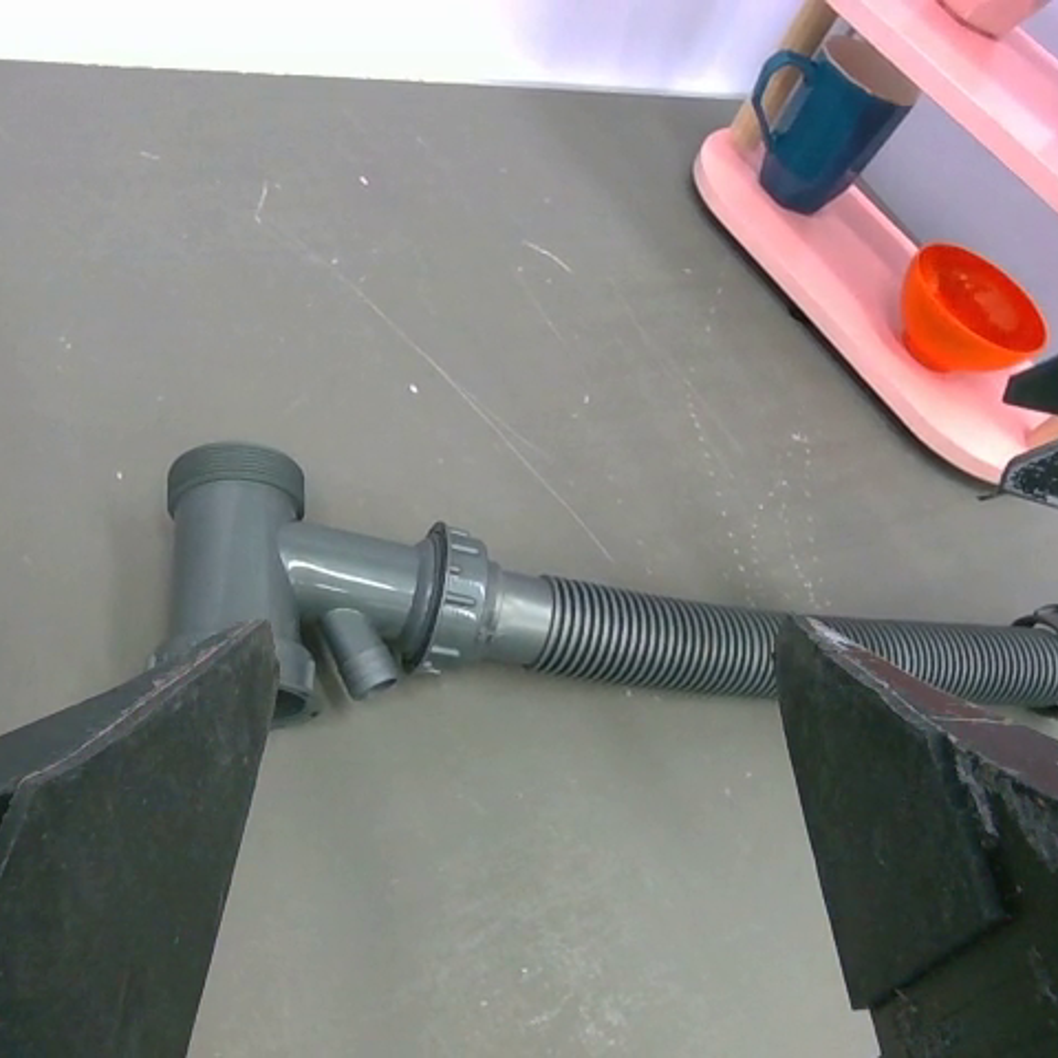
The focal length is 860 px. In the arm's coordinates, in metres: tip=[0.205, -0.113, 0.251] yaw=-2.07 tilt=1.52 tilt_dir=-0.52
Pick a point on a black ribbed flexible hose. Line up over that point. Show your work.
Black ribbed flexible hose: at (609, 633)
Spot straight below the gripper: (324, 930)
Error right in the image ≈ 0.107 m
Error up in the image ≈ 0.126 m
Image right, in the arm's axes = (cos(yaw), sin(yaw)) = (cos(-2.07), sin(-2.07)) = (-0.479, -0.878)
Image up, in the arm's axes = (-sin(yaw), cos(yaw)) = (0.878, -0.479)
Move = error right × image right + error up × image up = 0.107 × (-0.479, -0.878) + 0.126 × (0.878, -0.479) = (0.059, -0.154) m
Goal = tip + move = (0.205, -0.113) + (0.059, -0.154) = (0.264, -0.267) m
Length of the move = √(0.059² + (-0.154)²) = 0.165 m
Already lined up (within 0.02 m)? 0.165 ≥ 0.02, so no
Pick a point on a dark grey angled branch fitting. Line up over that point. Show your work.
Dark grey angled branch fitting: at (395, 607)
Spot straight below the gripper: (324, 930)
Error right in the image ≈ 0.006 m
Error up in the image ≈ 0.116 m
Image right, in the arm's axes = (cos(yaw), sin(yaw)) = (cos(-2.07), sin(-2.07)) = (-0.479, -0.878)
Image up, in the arm's axes = (-sin(yaw), cos(yaw)) = (0.878, -0.479)
Move = error right × image right + error up × image up = 0.006 × (-0.479, -0.878) + 0.116 × (0.878, -0.479) = (0.099, -0.061) m
Goal = tip + move = (0.205, -0.113) + (0.099, -0.061) = (0.304, -0.174) m
Length of the move = √(0.099² + (-0.061)²) = 0.116 m
Already lined up (within 0.02 m)? 0.116 ≥ 0.02, so no
